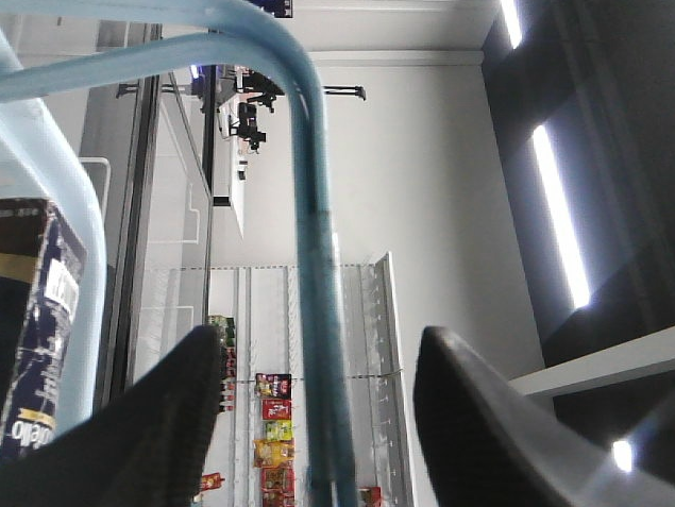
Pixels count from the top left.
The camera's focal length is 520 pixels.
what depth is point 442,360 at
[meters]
0.103 m
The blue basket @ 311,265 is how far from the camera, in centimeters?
11.4 cm
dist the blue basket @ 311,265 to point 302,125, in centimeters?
3.5 cm
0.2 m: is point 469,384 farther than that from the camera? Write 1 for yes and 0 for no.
0
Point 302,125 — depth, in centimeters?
12.5 cm
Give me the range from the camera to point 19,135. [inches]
8.0 in
